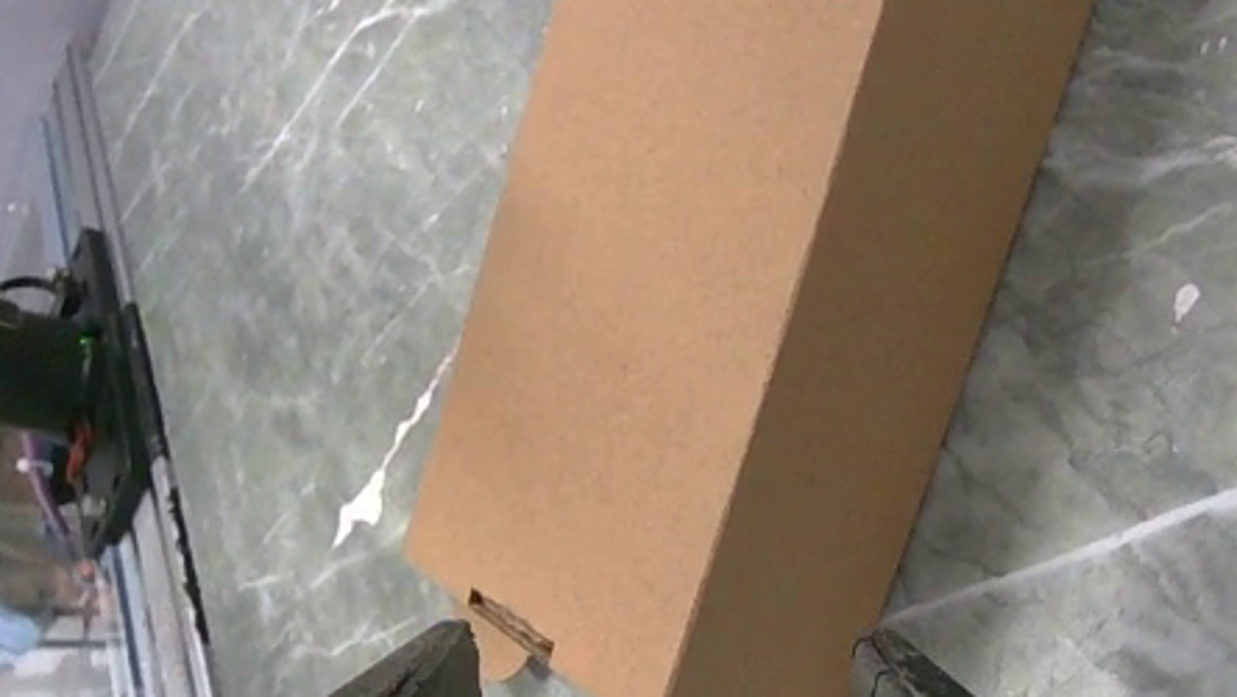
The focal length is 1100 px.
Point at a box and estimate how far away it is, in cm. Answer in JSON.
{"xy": [806, 62], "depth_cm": 17.3}
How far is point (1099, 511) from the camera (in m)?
0.185
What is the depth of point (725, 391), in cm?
17.8
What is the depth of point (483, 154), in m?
0.338
